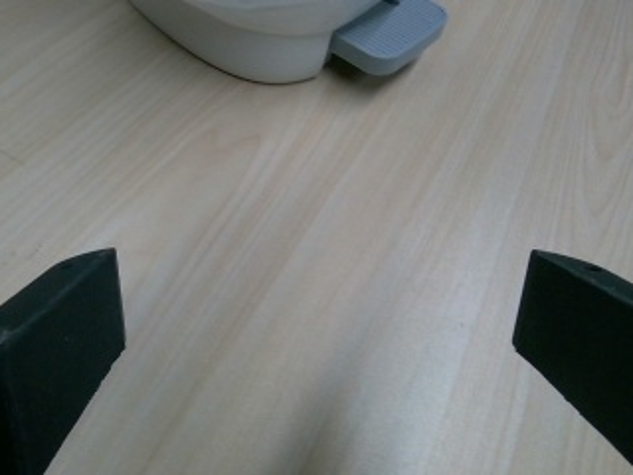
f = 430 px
The additional distance from the camera to pixel <248, 64>, beyond pixel <182, 365>, is 6.8 cm.
